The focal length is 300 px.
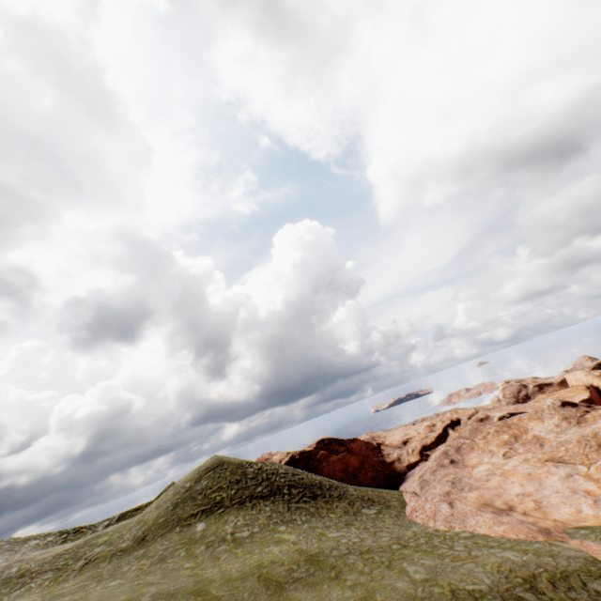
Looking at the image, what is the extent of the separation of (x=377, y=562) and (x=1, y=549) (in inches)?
1955

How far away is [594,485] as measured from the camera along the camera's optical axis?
22.2 metres

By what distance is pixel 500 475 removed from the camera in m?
28.3

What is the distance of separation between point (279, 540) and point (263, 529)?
3509 mm

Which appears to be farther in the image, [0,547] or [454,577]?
[0,547]

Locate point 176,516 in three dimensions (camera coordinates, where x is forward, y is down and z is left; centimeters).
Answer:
(2777, 2000, 1150)

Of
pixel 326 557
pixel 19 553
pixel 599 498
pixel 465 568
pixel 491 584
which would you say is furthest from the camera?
pixel 19 553

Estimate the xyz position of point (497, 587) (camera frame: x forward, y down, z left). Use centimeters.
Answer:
(1290, 1231, -844)

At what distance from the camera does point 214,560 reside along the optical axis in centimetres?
1997

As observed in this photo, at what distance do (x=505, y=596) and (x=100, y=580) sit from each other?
81.1 feet

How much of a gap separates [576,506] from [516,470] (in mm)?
7847

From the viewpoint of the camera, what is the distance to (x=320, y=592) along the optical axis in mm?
13797

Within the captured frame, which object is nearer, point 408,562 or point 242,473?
point 408,562

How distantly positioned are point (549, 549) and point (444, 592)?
7.74 meters

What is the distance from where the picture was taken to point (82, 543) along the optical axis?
27469 mm

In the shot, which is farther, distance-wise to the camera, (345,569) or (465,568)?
(345,569)

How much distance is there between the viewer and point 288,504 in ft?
92.6

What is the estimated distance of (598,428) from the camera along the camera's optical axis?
27703 millimetres

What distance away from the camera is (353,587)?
45.9ft

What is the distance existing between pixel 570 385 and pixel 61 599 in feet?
297

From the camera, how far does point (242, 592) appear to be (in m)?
14.7

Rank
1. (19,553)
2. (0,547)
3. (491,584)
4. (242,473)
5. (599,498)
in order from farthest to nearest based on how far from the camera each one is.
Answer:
(0,547)
(19,553)
(242,473)
(599,498)
(491,584)

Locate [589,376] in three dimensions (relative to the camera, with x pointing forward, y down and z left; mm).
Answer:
(61688, 15518, -59278)
